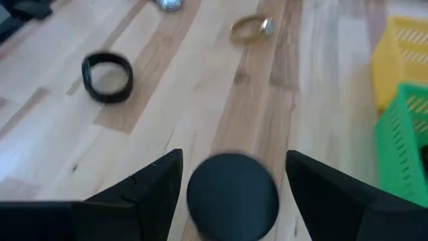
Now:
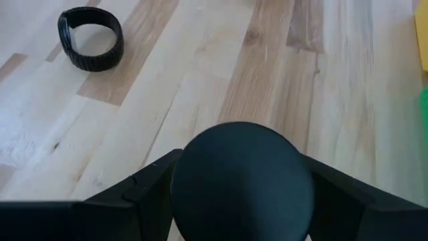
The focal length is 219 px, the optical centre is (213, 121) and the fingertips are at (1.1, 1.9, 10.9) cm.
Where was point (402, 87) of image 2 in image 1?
[361, 121]
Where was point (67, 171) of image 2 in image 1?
[84, 189]
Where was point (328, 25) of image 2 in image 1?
[303, 68]
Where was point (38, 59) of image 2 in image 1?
[60, 92]
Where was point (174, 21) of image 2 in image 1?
[175, 62]
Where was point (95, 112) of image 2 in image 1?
[108, 139]
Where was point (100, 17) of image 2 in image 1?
[114, 60]
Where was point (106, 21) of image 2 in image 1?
[119, 63]
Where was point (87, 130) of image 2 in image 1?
[102, 154]
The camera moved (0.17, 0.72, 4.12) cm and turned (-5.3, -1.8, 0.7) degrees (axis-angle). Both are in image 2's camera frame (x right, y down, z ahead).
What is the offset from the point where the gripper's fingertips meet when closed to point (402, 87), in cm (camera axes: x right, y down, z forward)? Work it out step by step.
Match in image 1: (361, 121)
Lens distortion: small
Without the rotation = (361, 121) rotated by (5.3, 1.8, -0.7) degrees = (372, 99)
Parallax in x = 372 - 402 = -30 px
Pixels from centre = 372 - 213 = 159 px
Depth = (focal length * move right - pixels from centre * move ahead) / parallax = (219 * 0.17 - 159 * 4.12) / (-30) = (37.23 - 655.08) / (-30) = -617.85 / (-30) = 20.6 cm
Right of the camera ≈ 18.0 cm
Down from the camera ≈ -3.2 cm
From the fingertips = (right, down, depth) - fingertips = (18.0, -3.2, 20.6) - (1.1, 1.9, 10.9) = (16.9, -5.1, 9.7) cm
Would the fingertips close on that exact spot? no
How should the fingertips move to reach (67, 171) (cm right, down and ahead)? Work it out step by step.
Match in image 1: (84, 189)
Lens distortion: small
Without the rotation = (84, 189) rotated by (5.3, 1.8, -0.7) degrees = (97, 168)
Parallax in x = 97 - 67 = 30 px
Pixels from centre = 97 - 213 = -116 px
Depth = (focal length * move right - pixels from centre * move ahead) / parallax = (219 * 0.17 - (-116) * 4.12) / 30 = (37.23 - (-477.92)) / 30 = 515.15 / 30 = 17.2 cm
Right of the camera = (x - centre x) * depth / focal length = (67 - 213) * 17.2 / 219 = -11.5 cm
Down from the camera = (y - centre y) * depth / focal length = (171 - 121) * 17.2 / 219 = 3.9 cm
From the fingertips = (right, down, depth) - fingertips = (-11.5, 3.9, 17.2) - (1.1, 1.9, 10.9) = (-12.6, 2.0, 6.3) cm
Would the fingertips close on that exact spot? no
